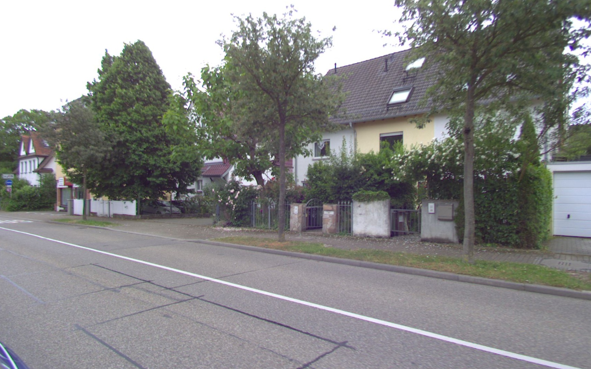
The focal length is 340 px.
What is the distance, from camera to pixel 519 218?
8.93 metres

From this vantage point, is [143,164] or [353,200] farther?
[143,164]

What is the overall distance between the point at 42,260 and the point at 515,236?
11500 mm

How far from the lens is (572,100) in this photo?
7.50 meters

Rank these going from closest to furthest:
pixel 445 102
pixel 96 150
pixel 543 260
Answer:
pixel 543 260 < pixel 445 102 < pixel 96 150

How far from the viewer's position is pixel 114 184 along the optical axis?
20952 millimetres

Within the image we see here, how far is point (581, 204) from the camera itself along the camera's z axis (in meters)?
12.1

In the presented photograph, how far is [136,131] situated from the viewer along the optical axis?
2087 cm

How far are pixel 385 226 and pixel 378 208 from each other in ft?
1.88

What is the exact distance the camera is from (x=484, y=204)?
9694mm

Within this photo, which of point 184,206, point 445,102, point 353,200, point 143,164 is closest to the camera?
point 445,102

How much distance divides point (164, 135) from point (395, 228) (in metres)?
16.9

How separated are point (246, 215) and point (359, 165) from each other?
568cm

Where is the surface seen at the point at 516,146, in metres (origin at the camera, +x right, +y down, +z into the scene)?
(6.04, -1.00, 9.65)

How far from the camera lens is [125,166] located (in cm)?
2128

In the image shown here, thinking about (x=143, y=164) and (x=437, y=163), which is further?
(x=143, y=164)

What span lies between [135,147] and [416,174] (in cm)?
1654

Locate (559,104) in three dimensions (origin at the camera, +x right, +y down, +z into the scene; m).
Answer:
(5.80, -1.71, 7.81)

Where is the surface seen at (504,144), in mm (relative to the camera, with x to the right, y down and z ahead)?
(5794, -1065, 9785)

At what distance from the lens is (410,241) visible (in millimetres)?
10147

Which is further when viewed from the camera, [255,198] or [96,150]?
[96,150]

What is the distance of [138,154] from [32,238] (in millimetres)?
8586

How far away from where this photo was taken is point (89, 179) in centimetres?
2188
